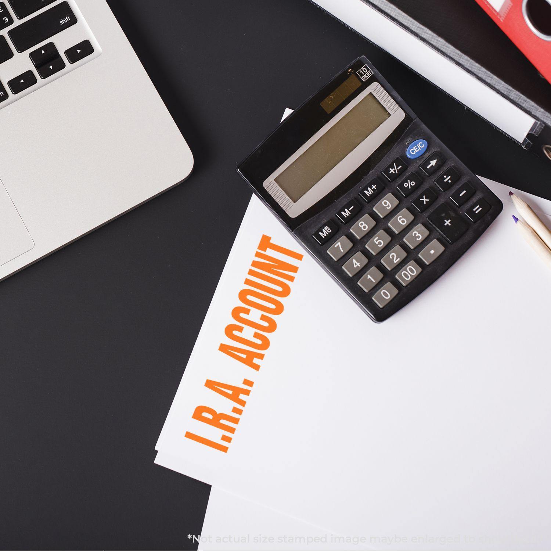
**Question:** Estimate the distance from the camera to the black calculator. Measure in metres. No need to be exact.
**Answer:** 0.48 m

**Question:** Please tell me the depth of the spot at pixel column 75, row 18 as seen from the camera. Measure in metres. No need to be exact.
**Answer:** 0.49 m

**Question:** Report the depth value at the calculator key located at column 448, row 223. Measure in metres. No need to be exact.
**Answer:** 0.48 m

